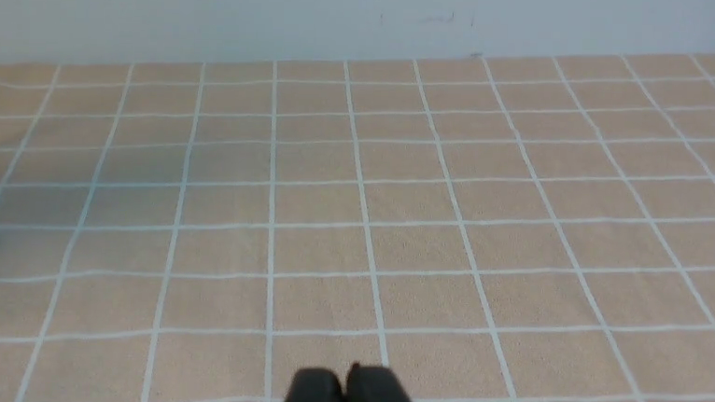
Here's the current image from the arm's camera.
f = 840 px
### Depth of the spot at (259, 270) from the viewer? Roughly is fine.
~16 in.

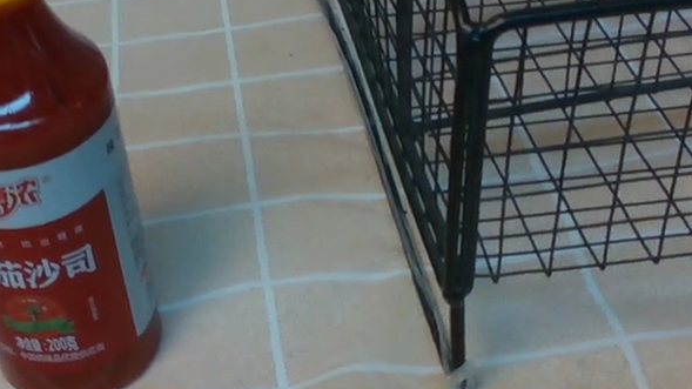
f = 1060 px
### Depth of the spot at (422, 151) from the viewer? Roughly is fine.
~12 in.

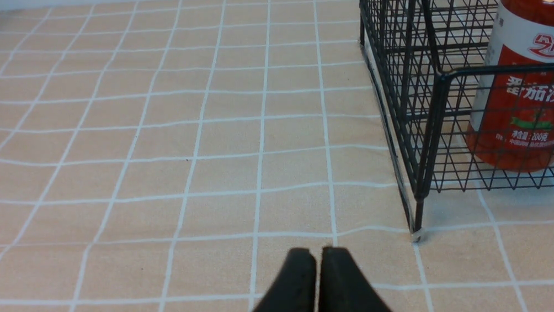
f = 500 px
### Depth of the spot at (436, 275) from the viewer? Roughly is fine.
~11 in.

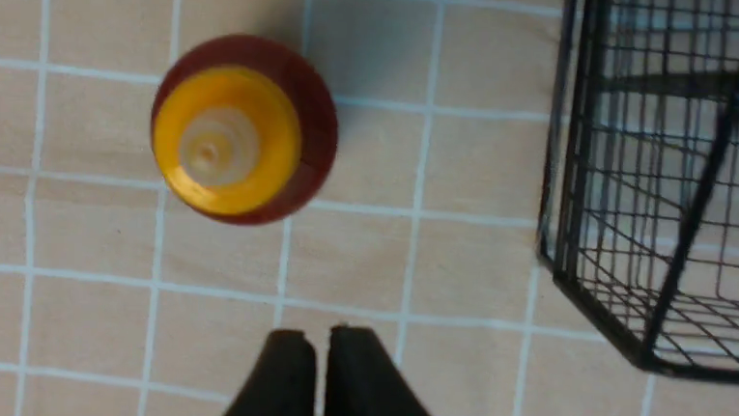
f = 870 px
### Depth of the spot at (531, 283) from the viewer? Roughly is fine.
~13 in.

